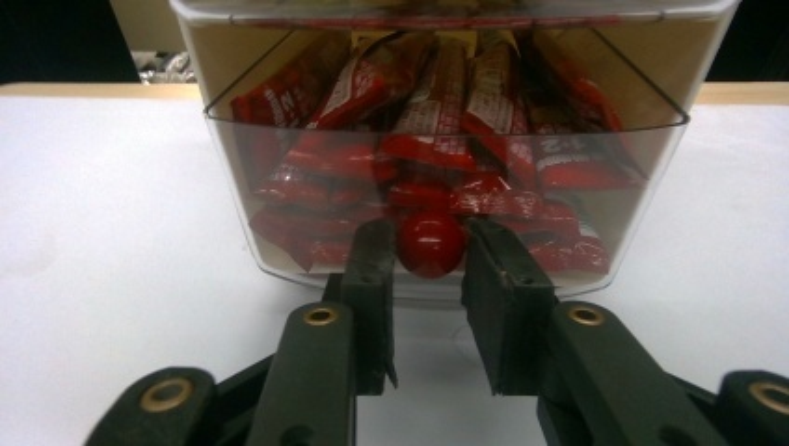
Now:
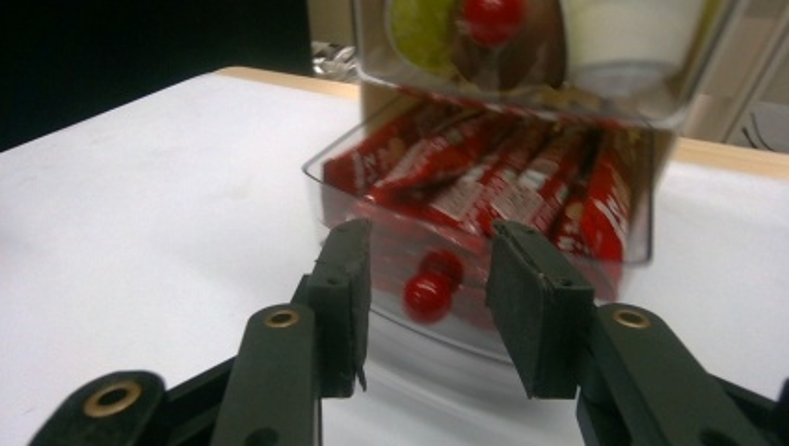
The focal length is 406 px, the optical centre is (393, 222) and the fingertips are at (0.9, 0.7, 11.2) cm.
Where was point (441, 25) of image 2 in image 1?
out of view
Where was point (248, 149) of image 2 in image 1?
[47, 192]
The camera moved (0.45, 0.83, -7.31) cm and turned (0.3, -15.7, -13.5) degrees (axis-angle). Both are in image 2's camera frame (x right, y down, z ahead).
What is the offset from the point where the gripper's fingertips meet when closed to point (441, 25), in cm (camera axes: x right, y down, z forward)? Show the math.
In image 1: out of view, so can't triangulate
Depth ≈ 14.0 cm
Right of the camera = (x - centre x) × depth / focal length = (441 - 393) × 14.0 / 406 = 1.7 cm
Down from the camera = (y - centre y) × depth / focal length = (25 - 222) × 14.0 / 406 = -6.8 cm
From the fingertips = (right, down, depth) - fingertips = (1.7, -6.8, 14.0) - (0.9, 0.7, 11.2) = (0.8, -7.5, 2.8) cm
Between the fingers? no
